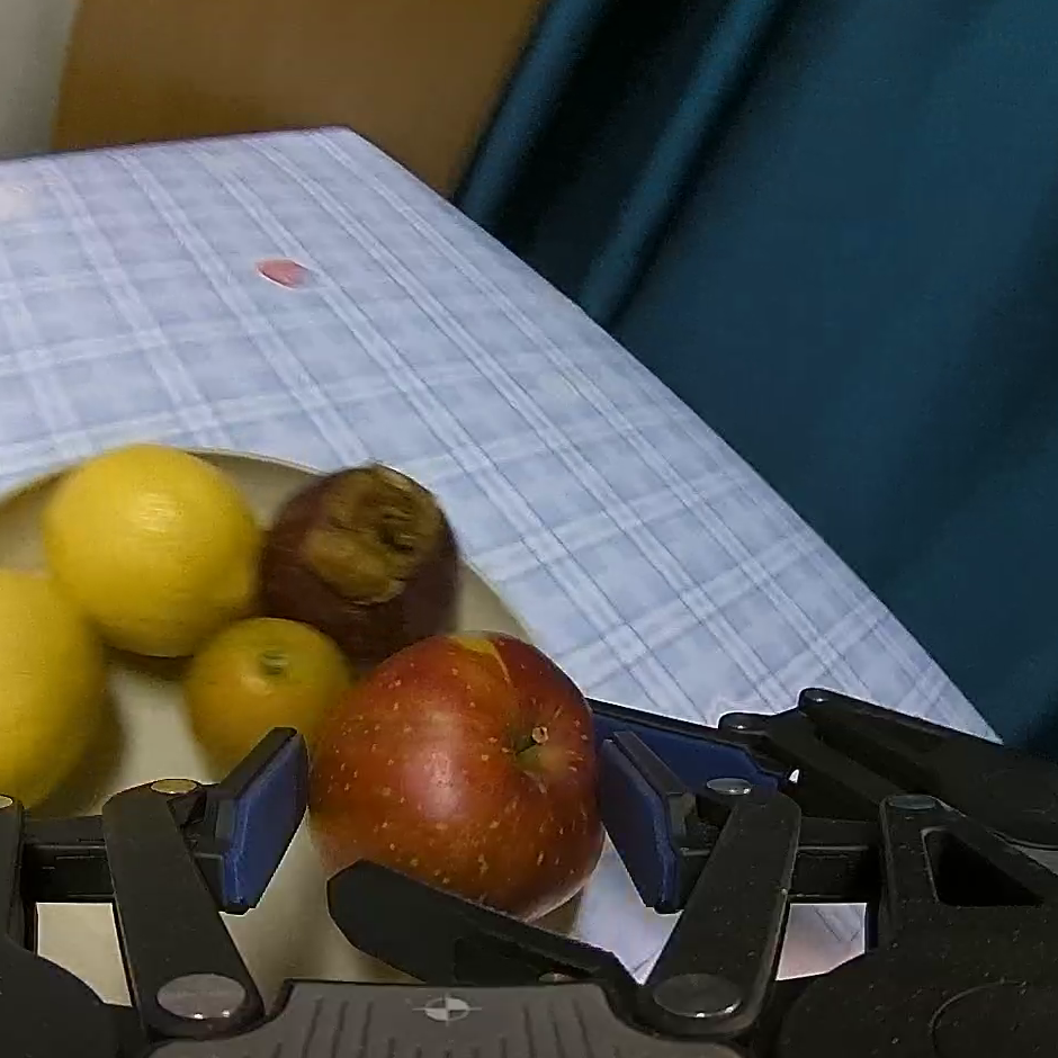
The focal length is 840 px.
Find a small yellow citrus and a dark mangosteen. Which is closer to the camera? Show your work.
Small yellow citrus: pixel (268, 691), depth ≈ 17.5 cm
Dark mangosteen: pixel (362, 566), depth ≈ 19.7 cm
Depths: 17.5 < 19.7
Closer: small yellow citrus
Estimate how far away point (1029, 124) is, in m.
0.299
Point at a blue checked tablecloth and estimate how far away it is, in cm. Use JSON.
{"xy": [127, 330], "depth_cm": 30.2}
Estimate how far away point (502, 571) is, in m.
0.289
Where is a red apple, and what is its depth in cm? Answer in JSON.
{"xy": [458, 767], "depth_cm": 12.7}
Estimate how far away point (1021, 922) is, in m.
0.058
